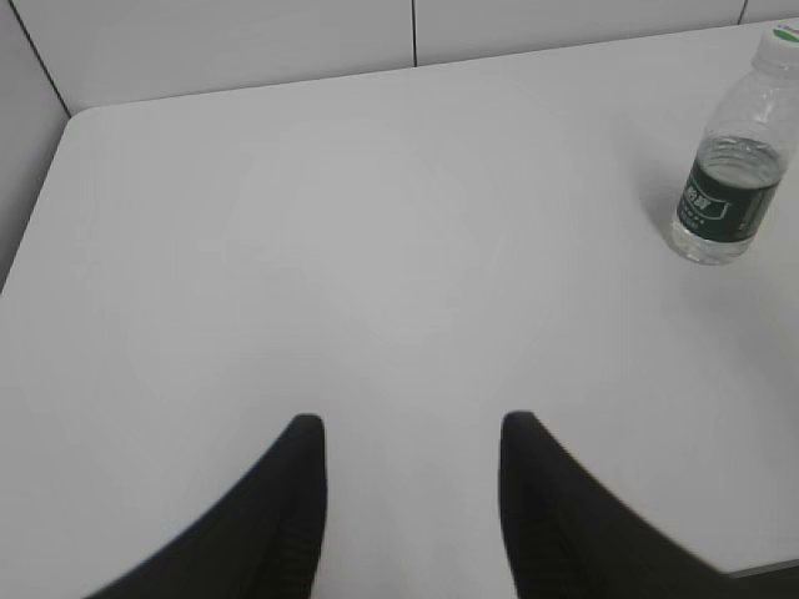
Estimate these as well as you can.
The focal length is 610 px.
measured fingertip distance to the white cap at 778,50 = 38.3 centimetres
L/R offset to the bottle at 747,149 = right 22.1 centimetres
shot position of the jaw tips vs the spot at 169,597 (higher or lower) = higher
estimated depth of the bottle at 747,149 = 40.4 centimetres
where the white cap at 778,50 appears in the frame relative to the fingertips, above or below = above
